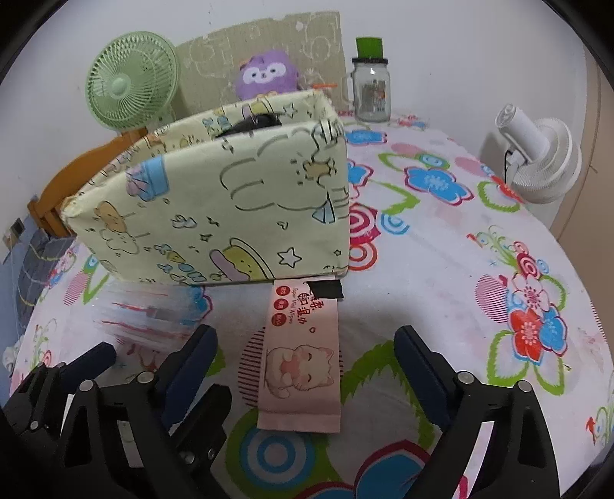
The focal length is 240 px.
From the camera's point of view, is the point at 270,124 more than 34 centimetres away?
Nope.
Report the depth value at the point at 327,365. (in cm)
10.6 centimetres.
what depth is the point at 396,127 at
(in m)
0.366 metres.
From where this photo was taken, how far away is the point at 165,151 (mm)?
213 millimetres.
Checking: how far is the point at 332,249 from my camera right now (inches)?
5.2 inches.
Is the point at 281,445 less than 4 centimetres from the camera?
Nope.
